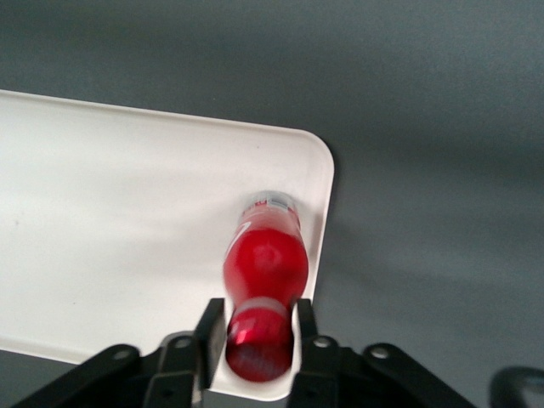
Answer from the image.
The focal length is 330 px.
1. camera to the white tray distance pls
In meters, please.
0.324
